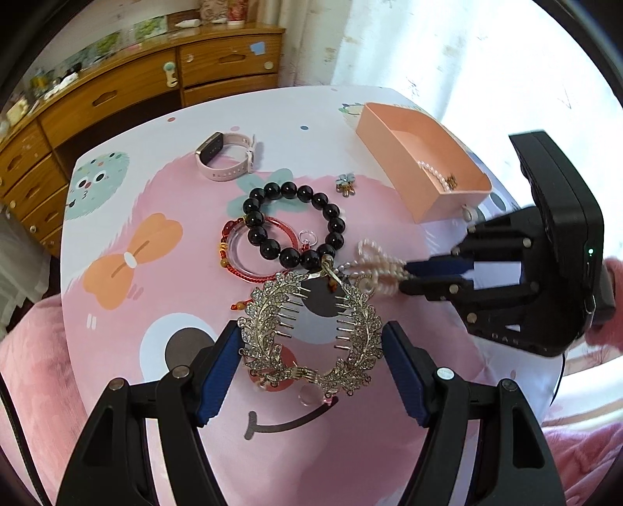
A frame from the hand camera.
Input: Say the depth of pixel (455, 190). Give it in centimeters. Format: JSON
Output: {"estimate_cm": 28.8}
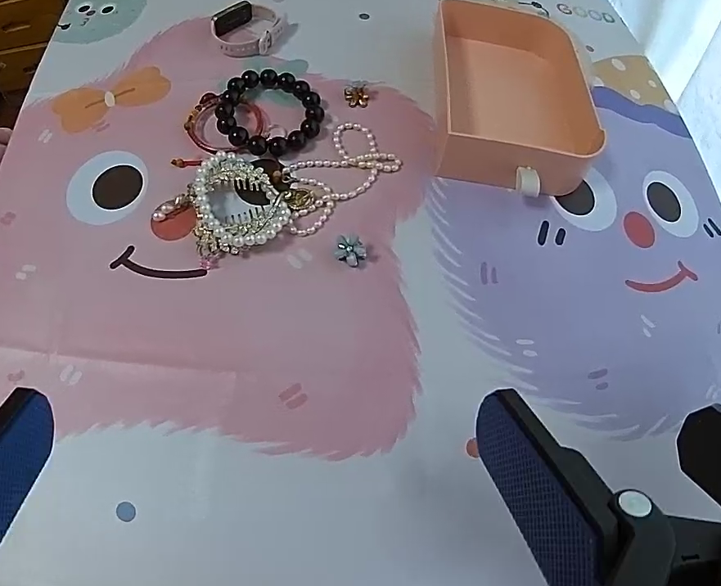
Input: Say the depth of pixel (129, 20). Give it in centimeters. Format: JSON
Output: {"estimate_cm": 42.3}
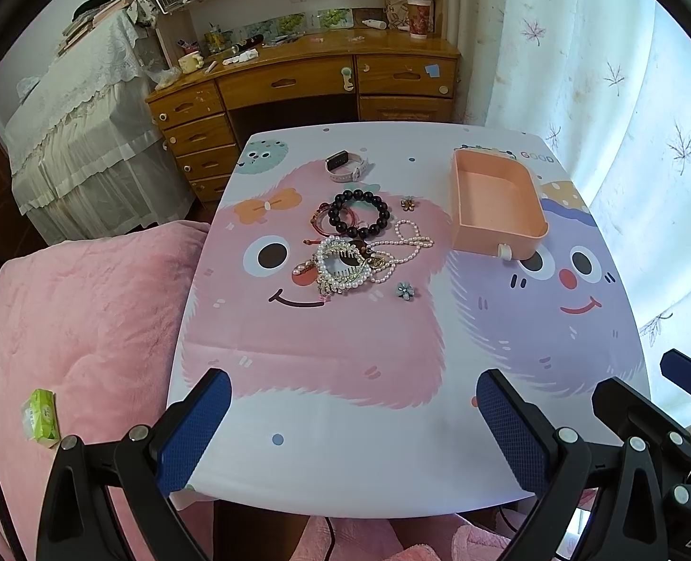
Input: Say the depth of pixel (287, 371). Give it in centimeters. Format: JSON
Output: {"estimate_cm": 30.6}
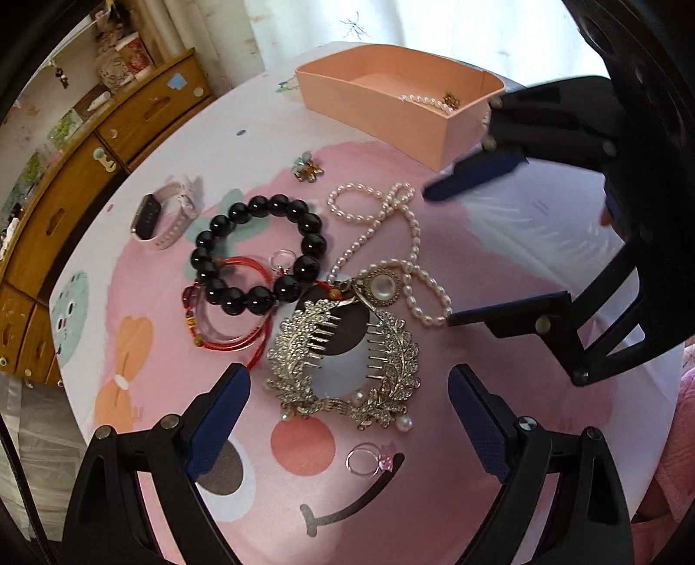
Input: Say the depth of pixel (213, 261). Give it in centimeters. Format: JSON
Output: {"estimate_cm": 14.8}
